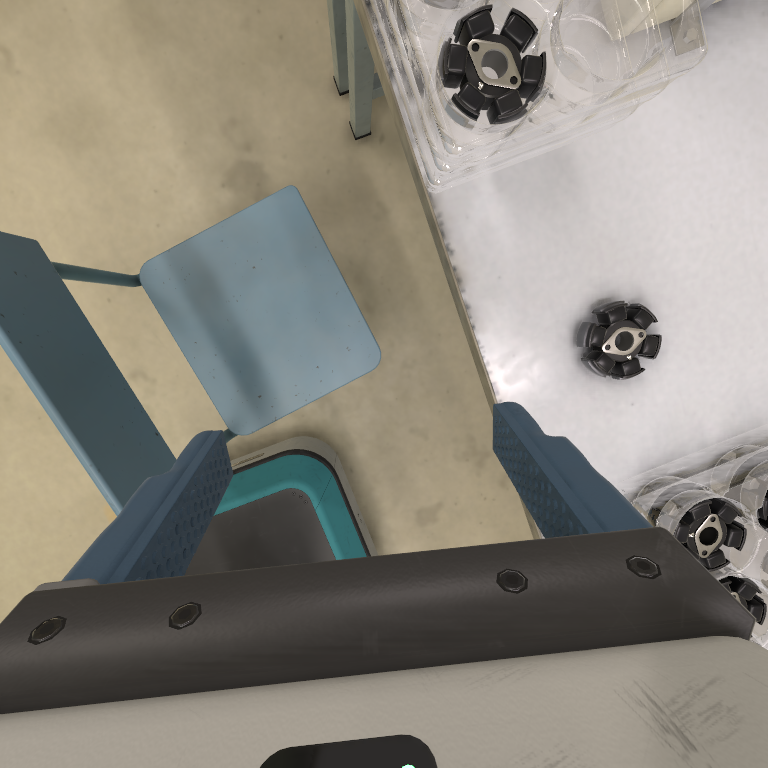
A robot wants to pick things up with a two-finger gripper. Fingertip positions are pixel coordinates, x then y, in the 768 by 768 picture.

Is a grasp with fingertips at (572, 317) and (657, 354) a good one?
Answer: Yes

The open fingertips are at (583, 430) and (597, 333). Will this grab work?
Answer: No

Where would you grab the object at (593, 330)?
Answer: [[604, 389], [620, 290]]

